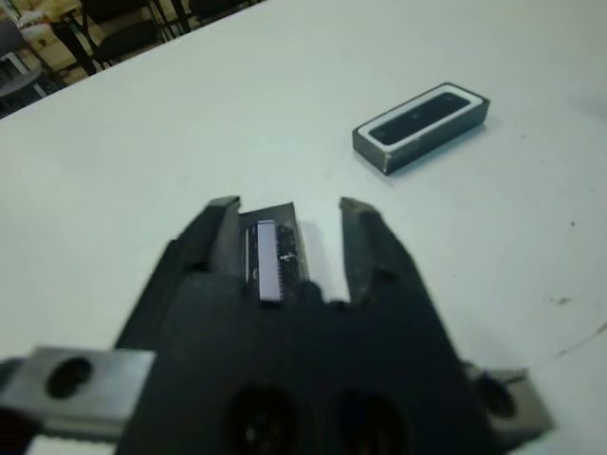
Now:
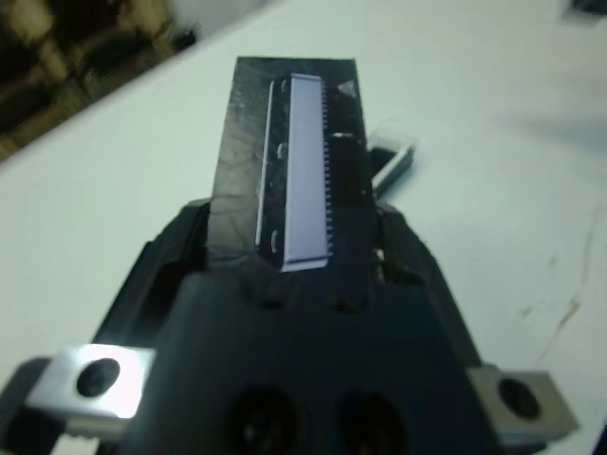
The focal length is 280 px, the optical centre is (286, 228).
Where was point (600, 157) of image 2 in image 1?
out of view
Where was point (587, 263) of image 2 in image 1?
out of view
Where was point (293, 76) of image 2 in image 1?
moved
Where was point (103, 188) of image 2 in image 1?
[166, 103]
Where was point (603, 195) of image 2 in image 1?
out of view
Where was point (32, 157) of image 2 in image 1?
[119, 70]
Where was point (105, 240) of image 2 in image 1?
[154, 146]
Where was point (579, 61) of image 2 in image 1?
out of view
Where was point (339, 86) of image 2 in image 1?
moved
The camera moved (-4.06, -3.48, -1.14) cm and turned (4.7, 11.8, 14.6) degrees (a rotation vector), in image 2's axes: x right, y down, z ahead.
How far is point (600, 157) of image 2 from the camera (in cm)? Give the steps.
In image 1: out of view, so can't triangulate
Depth ~ 24.3 cm
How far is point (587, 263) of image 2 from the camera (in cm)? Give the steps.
In image 1: out of view, so can't triangulate
Depth ~ 19.7 cm
